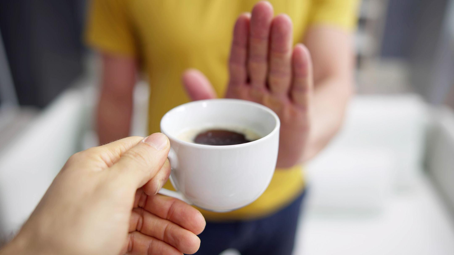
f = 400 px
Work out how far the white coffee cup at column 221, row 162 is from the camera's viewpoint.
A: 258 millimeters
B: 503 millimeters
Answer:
A: 258 millimeters
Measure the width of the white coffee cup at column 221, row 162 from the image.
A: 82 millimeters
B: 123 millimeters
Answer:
A: 82 millimeters
